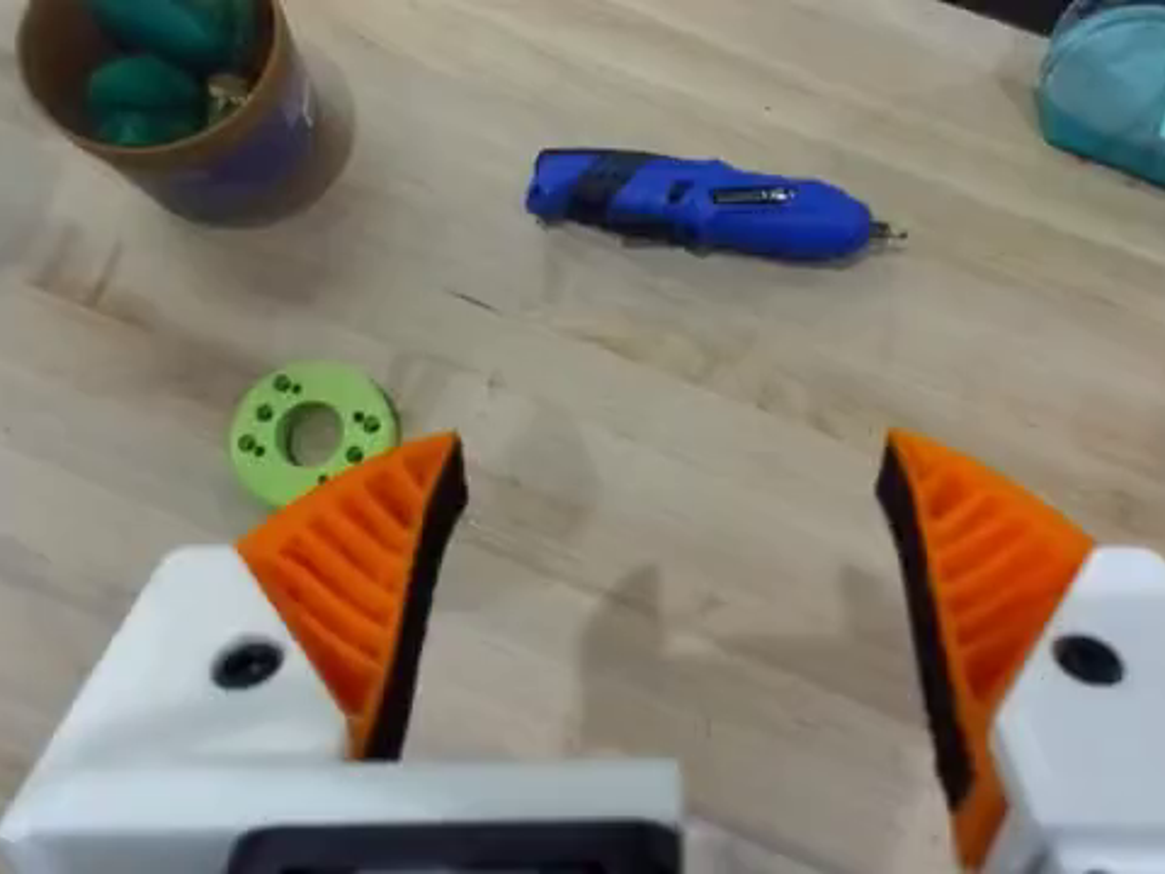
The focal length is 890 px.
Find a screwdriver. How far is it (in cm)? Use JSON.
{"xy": [697, 205], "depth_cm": 52.3}
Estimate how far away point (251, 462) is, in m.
0.50
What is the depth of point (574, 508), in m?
0.52
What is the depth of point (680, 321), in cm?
55.2
